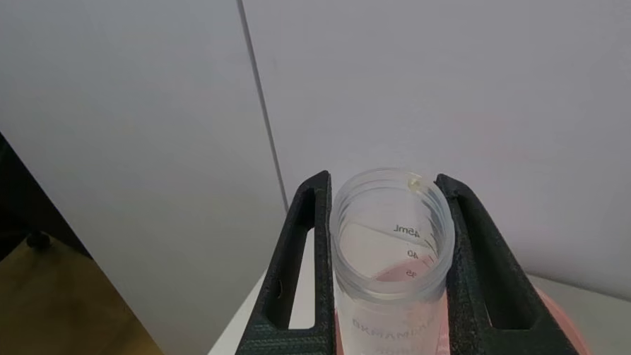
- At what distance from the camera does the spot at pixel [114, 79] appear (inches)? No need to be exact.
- That's 17 inches.
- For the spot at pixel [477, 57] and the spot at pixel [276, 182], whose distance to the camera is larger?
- The spot at pixel [276, 182] is further.
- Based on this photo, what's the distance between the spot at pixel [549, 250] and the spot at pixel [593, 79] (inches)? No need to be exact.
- They're about 6 inches apart.
